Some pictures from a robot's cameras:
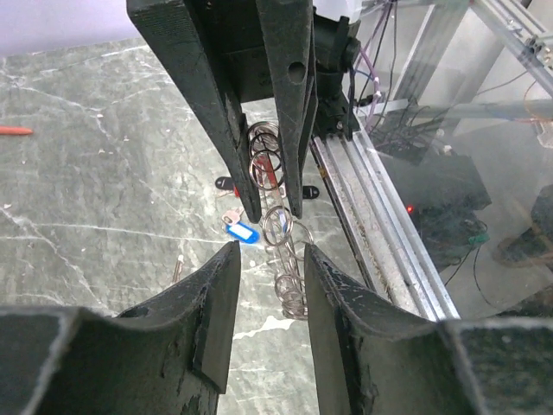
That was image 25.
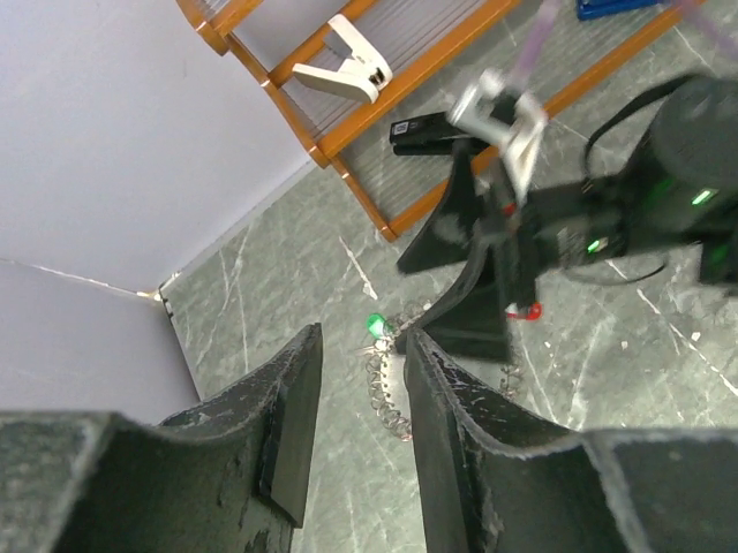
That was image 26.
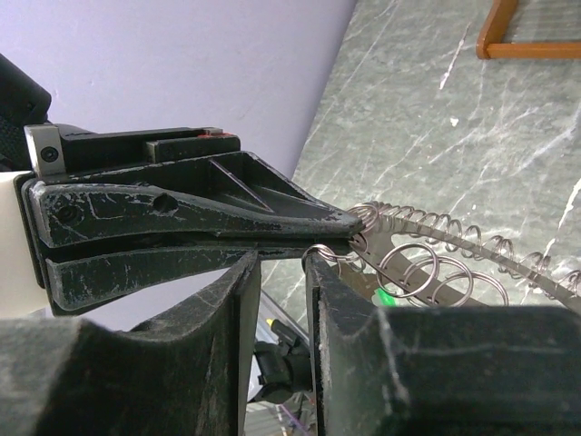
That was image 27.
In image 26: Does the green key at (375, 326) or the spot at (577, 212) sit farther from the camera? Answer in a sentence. The green key at (375, 326) is more distant.
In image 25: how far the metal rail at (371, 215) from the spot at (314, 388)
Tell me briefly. roughly 24.0cm
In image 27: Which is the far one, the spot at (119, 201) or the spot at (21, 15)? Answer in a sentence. The more distant is the spot at (21, 15).
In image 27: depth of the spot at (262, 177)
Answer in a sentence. It's about 18.6cm away.
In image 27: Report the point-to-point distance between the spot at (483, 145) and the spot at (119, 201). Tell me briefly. Just about 49.3cm.
